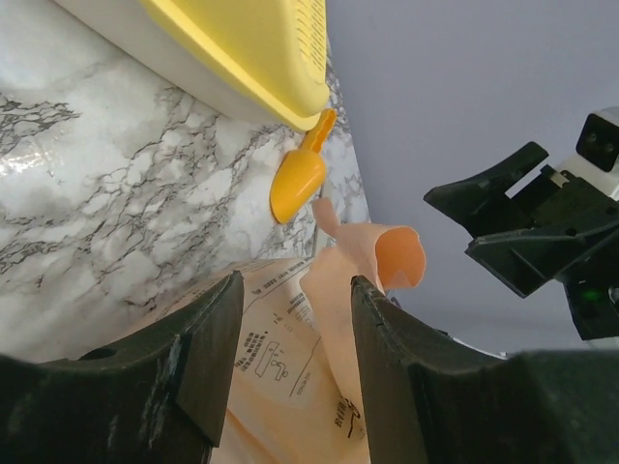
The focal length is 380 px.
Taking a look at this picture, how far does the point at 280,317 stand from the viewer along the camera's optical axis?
0.797 feet

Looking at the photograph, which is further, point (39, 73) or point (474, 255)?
point (474, 255)

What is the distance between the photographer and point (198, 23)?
24.3cm

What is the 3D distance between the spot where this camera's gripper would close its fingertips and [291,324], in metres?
0.099

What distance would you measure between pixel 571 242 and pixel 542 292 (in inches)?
22.87

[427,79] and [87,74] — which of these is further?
[427,79]

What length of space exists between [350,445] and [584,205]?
270 mm

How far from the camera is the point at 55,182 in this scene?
0.236 m

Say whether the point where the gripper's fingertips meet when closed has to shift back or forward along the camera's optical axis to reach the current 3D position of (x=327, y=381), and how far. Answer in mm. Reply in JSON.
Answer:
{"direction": "forward", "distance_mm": 65}

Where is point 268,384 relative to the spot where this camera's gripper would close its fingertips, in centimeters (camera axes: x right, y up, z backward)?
(-1.7, -6.1, -5.5)

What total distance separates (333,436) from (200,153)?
0.893ft

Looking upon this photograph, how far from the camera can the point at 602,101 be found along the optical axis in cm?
62.7

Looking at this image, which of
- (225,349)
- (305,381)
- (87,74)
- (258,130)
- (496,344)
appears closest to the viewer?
(225,349)

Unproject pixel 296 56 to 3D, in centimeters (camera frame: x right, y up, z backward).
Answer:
(-1.2, 14.1, -29.6)

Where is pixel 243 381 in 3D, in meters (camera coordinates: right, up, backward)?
(-0.037, -0.077, -0.202)

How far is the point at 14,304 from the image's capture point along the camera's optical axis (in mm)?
211

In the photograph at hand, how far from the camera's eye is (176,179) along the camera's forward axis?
12.94 inches

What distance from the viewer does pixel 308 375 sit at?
8.42 inches

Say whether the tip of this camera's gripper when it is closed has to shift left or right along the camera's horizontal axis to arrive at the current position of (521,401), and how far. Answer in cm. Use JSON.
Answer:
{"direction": "right", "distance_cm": 2.6}

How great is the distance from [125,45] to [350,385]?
281 mm

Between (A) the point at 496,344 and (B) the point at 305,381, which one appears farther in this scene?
(A) the point at 496,344

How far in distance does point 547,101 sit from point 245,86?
0.601m

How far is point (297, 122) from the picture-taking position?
0.364 metres

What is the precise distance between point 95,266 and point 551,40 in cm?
74.0

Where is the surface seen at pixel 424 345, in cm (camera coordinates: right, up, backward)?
(2.4, -2.3, -8.1)

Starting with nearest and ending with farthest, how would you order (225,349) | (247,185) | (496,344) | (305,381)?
(225,349) < (305,381) < (247,185) < (496,344)

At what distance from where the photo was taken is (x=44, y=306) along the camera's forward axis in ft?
0.736
